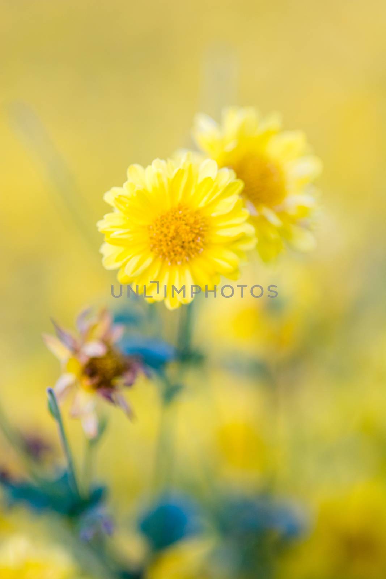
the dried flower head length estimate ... 34 mm
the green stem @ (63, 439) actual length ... 28 mm
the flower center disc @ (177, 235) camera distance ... 215 mm
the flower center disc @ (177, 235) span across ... 15 mm
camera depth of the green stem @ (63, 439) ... 215 mm
